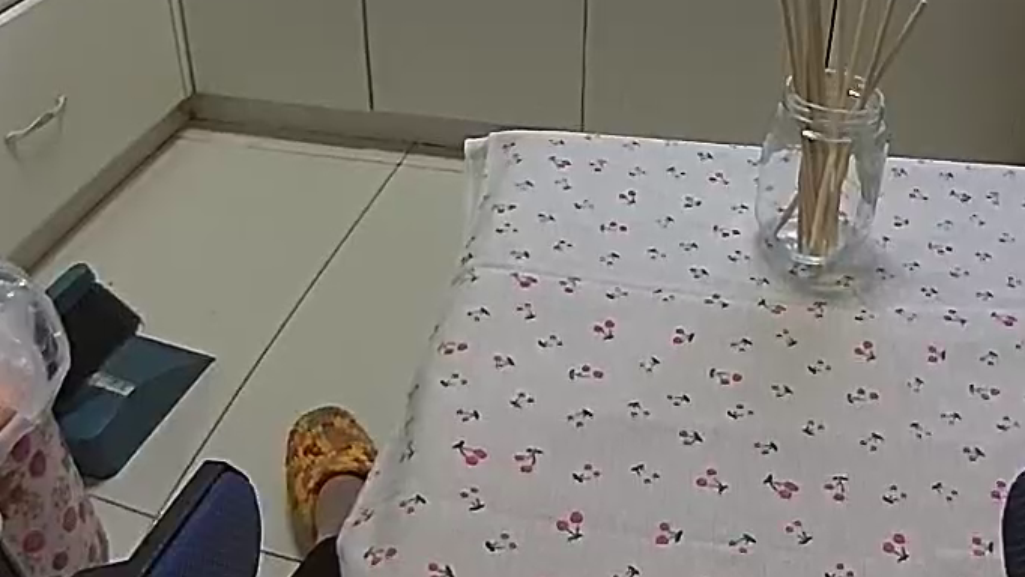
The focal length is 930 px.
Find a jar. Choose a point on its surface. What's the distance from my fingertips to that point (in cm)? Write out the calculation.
Where the fingertips would meet: pixel (624, 452), depth ≈ 13.1 cm
Jar: pixel (821, 160), depth ≈ 59.0 cm
Forward = object depth - fingertip depth = 59.0 - 13.1 = 45.9 cm
Right of the fingertips ≈ 12.6 cm
Down from the fingertips ≈ -6.8 cm
Distance = √(forward² + right² + down²) = √(45.9² + 12.6² + (-6.8)²) = 48.1 cm
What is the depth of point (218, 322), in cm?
118.9
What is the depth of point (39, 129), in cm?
118.3
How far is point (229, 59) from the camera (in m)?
1.55
